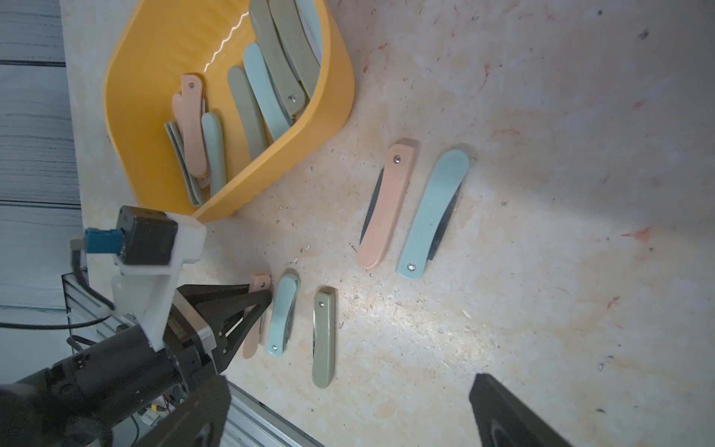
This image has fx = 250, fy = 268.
Looking through the camera, the pale blue knife at pixel <430, 221> is about 19 centimeters away.
